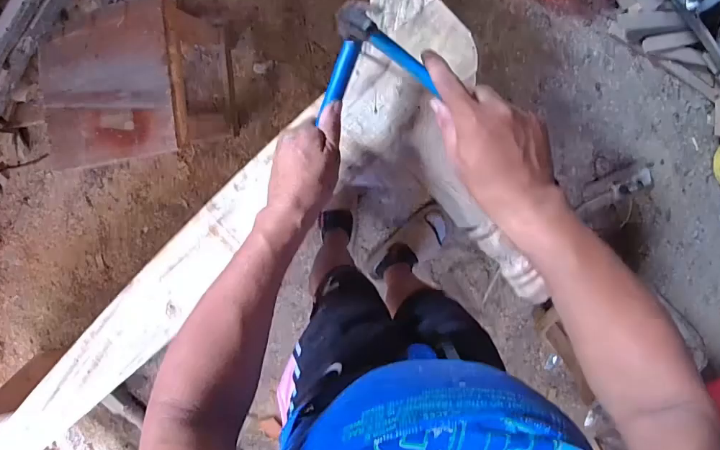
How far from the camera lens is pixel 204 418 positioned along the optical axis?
32.8 centimetres

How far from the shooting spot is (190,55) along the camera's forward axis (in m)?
1.08

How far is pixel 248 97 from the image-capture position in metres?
1.12

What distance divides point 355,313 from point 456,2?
2.798 ft

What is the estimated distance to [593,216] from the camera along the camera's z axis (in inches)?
48.32

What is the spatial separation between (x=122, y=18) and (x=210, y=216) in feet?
1.36

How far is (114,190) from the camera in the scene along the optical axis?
1.20 meters

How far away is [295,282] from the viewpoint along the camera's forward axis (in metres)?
1.33

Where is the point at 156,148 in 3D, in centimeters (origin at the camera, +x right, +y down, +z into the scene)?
(-35.4, -13.2, 70.5)

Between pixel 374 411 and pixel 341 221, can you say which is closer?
pixel 374 411

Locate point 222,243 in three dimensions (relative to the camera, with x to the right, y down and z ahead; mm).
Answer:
(-185, 26, 579)

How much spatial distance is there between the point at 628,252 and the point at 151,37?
1440mm

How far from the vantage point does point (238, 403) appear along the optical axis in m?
0.37

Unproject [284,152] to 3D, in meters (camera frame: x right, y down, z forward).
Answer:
(-0.078, -0.075, 0.451)

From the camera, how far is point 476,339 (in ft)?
2.15

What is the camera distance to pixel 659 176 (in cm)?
118.3

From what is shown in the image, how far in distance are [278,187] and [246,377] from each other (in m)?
0.19

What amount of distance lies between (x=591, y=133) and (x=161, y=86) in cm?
112.3

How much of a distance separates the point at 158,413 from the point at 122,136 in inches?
22.19
